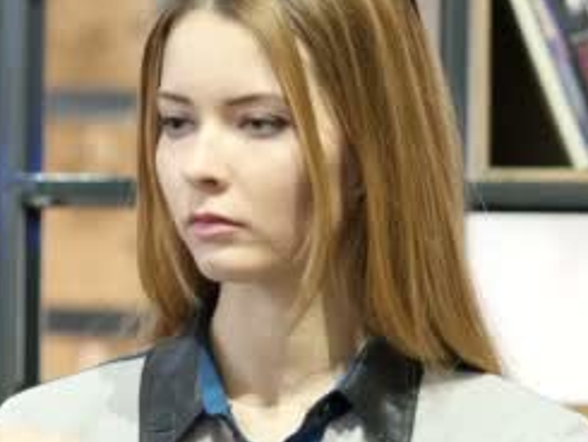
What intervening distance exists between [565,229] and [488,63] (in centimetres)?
285

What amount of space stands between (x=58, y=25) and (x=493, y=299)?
51.7 inches

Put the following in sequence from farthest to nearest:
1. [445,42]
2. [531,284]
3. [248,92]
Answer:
[531,284]
[445,42]
[248,92]

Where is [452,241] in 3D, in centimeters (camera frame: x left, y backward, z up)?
(-12, -156, -2)

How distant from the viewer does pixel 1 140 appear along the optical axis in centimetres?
237

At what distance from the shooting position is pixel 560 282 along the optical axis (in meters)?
5.10

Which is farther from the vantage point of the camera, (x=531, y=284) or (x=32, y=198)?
(x=531, y=284)

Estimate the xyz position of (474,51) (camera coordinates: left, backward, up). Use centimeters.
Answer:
(-21, -233, 19)

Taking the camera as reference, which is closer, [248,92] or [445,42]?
[248,92]

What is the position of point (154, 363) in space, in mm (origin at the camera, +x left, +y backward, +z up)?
(110, -1581, -113)

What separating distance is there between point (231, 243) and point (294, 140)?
0.29 feet

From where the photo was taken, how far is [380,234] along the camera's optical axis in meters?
1.52

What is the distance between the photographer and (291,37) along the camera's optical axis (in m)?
1.45

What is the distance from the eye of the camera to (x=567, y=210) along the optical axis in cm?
243

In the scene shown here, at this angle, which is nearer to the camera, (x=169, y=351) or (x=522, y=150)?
(x=169, y=351)

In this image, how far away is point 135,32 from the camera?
5.21m

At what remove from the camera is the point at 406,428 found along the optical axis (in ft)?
5.04

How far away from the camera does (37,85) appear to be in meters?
2.44

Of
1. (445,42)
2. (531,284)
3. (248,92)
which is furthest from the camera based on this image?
(531,284)

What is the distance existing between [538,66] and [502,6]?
0.19m

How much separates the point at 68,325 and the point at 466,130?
9.70 ft

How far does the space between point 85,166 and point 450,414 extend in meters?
3.75

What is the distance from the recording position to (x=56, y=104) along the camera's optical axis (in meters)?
5.23
